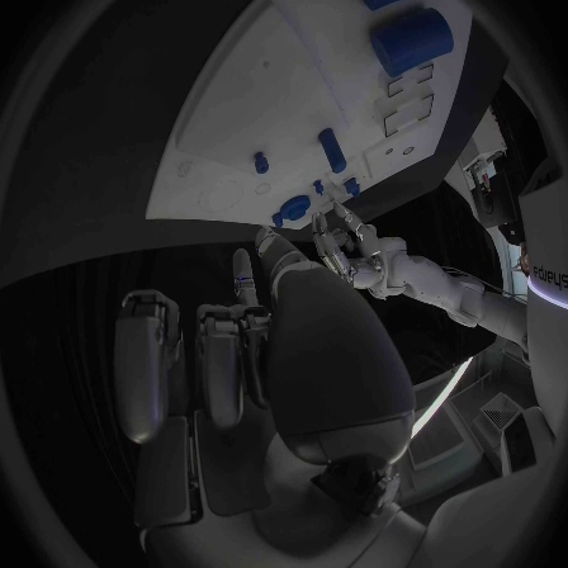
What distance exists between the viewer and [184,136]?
0.095 m

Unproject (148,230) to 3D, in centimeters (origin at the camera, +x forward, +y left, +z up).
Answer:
(19.8, 19.5, 6.4)

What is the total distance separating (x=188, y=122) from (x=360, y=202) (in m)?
0.470

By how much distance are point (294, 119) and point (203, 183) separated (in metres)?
0.114

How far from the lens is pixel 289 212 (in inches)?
12.34

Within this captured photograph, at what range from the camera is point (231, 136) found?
117 millimetres

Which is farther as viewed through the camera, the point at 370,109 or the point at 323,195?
the point at 323,195

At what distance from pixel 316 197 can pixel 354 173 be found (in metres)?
0.084

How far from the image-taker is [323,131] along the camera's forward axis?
145 millimetres

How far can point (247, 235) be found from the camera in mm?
381

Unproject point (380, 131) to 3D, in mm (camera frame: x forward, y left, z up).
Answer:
(177, -133, 168)

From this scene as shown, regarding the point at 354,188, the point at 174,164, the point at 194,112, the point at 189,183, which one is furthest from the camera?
the point at 354,188

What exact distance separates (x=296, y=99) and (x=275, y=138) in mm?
39

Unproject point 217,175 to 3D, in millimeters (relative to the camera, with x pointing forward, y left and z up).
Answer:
(170, 75, 99)

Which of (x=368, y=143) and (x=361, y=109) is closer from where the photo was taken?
(x=361, y=109)

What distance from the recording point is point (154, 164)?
0.121 m

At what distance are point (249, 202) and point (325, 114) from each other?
158mm

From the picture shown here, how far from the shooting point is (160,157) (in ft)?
0.393

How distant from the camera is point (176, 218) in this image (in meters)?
0.205

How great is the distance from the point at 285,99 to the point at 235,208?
171 millimetres

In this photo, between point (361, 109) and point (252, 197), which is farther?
point (252, 197)

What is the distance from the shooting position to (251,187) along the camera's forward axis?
21.8cm

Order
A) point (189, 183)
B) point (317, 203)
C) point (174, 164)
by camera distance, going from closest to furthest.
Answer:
point (174, 164), point (189, 183), point (317, 203)
